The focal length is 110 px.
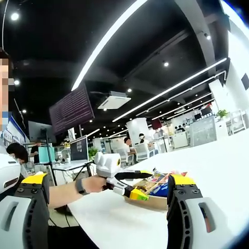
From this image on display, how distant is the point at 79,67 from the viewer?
90.68 inches

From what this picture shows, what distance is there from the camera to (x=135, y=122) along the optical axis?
5641 mm

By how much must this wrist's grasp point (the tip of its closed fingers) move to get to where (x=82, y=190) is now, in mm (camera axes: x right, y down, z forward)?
(-121, 154, 158)

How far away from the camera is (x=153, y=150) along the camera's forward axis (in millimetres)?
3444

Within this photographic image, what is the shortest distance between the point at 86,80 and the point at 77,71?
0.45m

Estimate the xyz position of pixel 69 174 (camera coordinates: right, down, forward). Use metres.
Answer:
(-0.962, 0.917, 1.622)

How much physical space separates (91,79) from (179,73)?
10.423 feet

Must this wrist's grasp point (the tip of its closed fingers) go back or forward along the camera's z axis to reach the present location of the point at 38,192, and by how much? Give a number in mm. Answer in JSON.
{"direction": "back", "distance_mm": 73}

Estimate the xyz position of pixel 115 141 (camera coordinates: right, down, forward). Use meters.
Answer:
(-0.398, 0.797, 5.113)

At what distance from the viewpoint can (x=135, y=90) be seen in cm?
403.5

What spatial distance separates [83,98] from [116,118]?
4705mm

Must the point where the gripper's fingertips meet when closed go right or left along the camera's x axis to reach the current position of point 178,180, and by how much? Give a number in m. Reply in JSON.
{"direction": "right", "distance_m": 0.061}

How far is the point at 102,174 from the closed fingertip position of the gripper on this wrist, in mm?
213

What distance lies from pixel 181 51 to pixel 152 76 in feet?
4.57

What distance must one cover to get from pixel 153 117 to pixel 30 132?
5753mm

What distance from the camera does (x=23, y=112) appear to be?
2.87 meters

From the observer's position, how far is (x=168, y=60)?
277.3 cm

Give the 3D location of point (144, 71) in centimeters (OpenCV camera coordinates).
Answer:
(66.9, -163.6, 310.9)

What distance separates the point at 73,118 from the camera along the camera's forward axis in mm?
995

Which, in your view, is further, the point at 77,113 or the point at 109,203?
the point at 77,113

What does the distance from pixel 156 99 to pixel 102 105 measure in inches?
106.86

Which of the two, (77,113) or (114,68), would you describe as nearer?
(77,113)

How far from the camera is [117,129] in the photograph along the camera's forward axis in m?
5.53

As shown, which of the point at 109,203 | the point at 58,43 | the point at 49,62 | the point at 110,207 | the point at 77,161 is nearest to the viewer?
the point at 110,207

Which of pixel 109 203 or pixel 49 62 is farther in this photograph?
pixel 49 62

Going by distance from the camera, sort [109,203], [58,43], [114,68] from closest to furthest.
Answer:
[109,203], [58,43], [114,68]

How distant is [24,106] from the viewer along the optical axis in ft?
8.63
